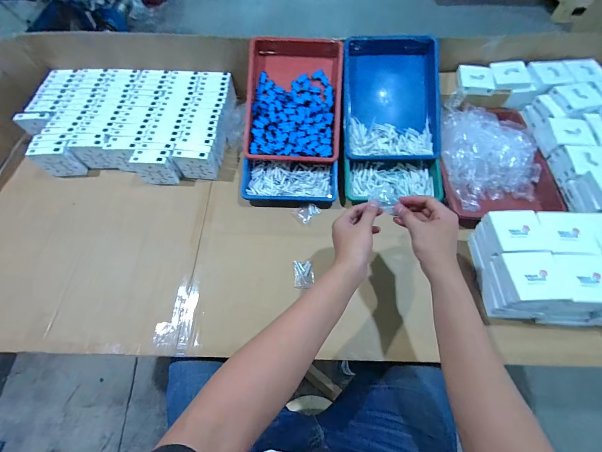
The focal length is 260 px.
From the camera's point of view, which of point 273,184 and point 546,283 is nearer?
point 546,283

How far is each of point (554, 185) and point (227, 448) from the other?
2.717ft

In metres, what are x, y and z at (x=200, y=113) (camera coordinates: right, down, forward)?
(-0.271, -0.302, 0.712)

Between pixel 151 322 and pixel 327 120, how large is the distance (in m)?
0.613

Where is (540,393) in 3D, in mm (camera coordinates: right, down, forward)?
(930, 649, 1028)

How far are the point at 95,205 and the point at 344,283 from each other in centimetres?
68.1

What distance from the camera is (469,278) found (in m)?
0.615

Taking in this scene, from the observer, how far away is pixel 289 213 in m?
0.653

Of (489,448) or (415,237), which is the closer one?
(489,448)

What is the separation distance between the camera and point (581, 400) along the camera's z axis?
100.5 cm

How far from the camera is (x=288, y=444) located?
40.0 cm

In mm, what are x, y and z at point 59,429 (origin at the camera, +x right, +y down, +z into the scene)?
(-942, 793, 1031)

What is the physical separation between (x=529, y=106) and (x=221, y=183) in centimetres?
85.4

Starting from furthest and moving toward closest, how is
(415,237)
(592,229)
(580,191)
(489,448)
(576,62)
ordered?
(576,62)
(580,191)
(592,229)
(415,237)
(489,448)

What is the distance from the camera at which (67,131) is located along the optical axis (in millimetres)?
683

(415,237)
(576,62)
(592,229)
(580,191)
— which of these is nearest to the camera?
(415,237)

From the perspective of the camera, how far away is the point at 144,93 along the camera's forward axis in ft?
2.437

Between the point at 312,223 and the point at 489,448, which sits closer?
the point at 489,448

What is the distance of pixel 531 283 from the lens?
45.1cm

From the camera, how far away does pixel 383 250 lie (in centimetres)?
61.8

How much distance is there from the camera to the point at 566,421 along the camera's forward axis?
1025 millimetres

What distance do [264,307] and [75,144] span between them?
619mm

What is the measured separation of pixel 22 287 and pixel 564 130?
130.4cm
